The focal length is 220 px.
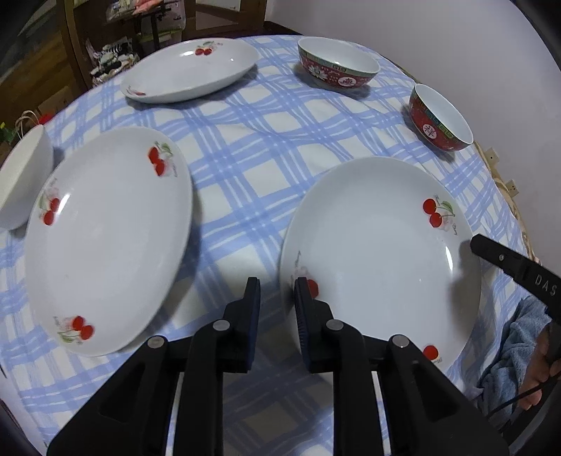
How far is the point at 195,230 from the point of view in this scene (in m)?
0.147

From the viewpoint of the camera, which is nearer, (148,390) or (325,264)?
(148,390)

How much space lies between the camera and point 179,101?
0.625 ft

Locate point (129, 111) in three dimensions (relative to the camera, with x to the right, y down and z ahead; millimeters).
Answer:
(-172, -135, 179)

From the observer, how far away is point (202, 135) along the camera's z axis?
17.0cm

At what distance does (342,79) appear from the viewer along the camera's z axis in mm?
206

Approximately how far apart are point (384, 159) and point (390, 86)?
9.14 inches

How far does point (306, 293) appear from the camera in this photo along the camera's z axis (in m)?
0.103

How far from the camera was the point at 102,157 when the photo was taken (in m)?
0.151

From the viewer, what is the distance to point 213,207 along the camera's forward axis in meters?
0.156

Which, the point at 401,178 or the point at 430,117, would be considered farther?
the point at 430,117

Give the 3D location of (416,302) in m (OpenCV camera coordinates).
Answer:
(0.114, 0.061, 0.144)

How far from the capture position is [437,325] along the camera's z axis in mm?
134

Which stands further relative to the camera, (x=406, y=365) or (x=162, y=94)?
(x=162, y=94)

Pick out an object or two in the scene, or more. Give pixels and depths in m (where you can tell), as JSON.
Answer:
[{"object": "large cherry plate", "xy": [379, 253], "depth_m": 0.158}, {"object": "plain white bowl", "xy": [21, 179]}, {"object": "blue checked tablecloth", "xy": [267, 147], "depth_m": 0.175}]

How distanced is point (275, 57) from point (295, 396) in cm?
40.7

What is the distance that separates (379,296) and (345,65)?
0.315 meters

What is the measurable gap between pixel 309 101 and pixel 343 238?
0.509 feet
